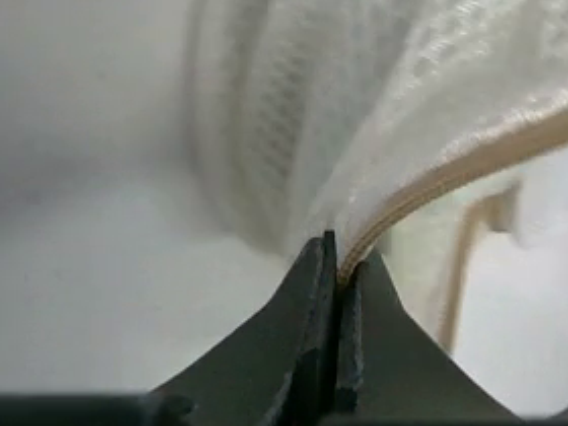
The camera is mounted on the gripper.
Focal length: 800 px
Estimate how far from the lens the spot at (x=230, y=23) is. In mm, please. about 202 millimeters
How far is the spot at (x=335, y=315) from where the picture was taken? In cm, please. about 10.7 centimeters
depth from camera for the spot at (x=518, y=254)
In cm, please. about 35.1 centimeters
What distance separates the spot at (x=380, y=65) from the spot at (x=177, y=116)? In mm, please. about 66 millimeters
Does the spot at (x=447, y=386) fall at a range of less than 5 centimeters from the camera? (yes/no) no
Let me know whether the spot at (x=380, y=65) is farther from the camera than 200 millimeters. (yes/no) no
